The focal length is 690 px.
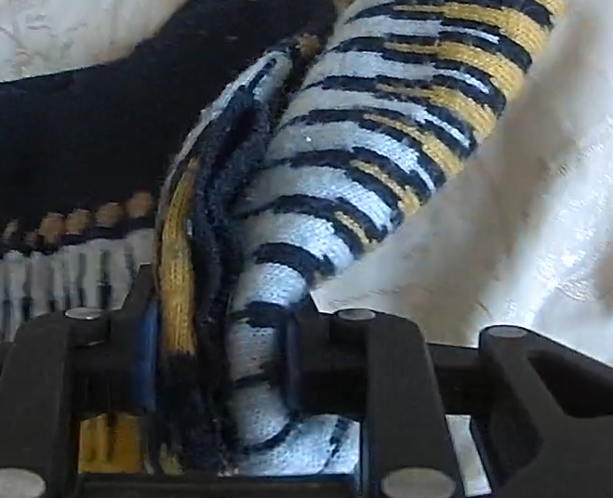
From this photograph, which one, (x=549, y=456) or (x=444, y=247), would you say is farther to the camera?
(x=444, y=247)

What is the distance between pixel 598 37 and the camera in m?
0.21

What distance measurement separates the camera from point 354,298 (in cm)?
22.2

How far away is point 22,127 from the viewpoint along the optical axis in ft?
0.94

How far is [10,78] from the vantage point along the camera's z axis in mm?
308

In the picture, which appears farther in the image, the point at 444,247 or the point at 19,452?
the point at 444,247

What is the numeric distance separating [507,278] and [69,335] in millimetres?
150

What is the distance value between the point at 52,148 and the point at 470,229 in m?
0.17

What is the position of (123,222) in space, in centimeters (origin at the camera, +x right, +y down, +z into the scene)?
(-6.8, -0.9, 25.0)

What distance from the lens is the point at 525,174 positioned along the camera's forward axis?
21.3cm

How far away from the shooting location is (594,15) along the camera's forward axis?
217 millimetres

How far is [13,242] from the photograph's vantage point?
26.6cm

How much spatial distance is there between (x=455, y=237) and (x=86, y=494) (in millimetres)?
173

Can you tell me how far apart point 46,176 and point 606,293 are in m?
0.22

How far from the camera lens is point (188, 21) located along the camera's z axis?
26.7 centimetres

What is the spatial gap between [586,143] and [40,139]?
217mm

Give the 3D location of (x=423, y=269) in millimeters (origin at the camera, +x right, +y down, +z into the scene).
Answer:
(37, 7, 218)

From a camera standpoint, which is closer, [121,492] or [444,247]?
[121,492]

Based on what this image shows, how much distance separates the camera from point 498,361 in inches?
3.51

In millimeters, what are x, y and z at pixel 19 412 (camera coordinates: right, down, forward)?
(-31, 19, 70)

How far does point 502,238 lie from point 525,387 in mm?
135
